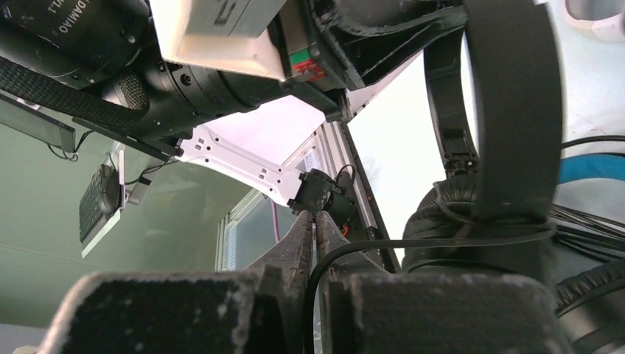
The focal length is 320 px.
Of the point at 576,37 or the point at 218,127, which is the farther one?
the point at 218,127

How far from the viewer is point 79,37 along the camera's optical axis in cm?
12.4

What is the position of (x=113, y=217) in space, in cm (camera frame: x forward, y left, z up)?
(66.4, 42.7, -8.4)

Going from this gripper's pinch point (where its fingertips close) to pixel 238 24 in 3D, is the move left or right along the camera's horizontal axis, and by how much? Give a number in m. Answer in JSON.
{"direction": "left", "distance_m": 0.021}

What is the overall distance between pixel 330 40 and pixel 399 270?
45.5cm

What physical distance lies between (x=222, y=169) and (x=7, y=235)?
1.391 metres

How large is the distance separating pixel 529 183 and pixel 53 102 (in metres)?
0.202

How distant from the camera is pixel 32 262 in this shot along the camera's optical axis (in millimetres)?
1377

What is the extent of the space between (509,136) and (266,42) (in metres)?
0.087

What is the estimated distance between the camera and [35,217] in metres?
1.266

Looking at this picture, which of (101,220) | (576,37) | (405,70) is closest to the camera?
(576,37)

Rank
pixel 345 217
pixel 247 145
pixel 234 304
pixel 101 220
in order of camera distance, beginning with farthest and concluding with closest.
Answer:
pixel 247 145 → pixel 101 220 → pixel 345 217 → pixel 234 304

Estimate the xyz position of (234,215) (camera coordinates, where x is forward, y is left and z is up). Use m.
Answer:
(1.055, 0.270, -0.127)

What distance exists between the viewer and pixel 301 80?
12.0cm

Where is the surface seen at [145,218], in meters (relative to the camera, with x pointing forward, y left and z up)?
(1.377, 0.740, -0.180)

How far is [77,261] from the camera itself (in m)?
1.422

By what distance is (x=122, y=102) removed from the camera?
0.165 meters

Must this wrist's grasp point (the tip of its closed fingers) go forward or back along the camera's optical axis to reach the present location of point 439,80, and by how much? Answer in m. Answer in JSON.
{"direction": "forward", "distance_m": 0.064}

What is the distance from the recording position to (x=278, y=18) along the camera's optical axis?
0.109m

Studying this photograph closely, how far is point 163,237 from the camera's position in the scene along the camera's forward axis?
1452 mm

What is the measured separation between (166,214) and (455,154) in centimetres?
139.6

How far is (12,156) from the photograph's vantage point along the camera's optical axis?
1129 mm

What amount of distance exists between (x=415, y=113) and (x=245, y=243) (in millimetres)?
595

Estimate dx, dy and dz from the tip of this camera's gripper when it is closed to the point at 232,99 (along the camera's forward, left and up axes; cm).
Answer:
(1.2, 4.1, 5.7)

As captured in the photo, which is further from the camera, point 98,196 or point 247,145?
point 247,145

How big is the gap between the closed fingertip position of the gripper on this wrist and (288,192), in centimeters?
37.8
